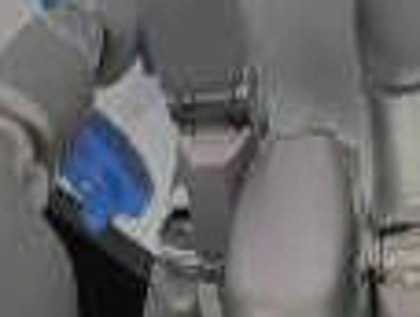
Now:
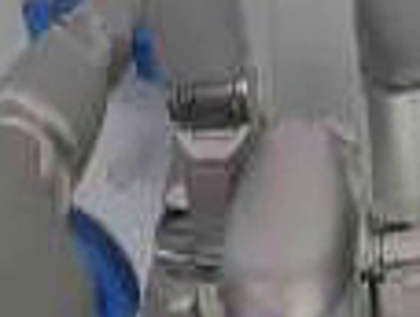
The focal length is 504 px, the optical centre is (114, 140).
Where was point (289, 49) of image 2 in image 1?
[291, 43]
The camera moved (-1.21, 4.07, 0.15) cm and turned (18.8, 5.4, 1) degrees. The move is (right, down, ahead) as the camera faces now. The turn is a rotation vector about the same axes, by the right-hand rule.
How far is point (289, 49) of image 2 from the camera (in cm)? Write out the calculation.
Match in image 1: (291, 43)
Lens distortion: too large to triangulate
Depth ≈ 12.8 cm
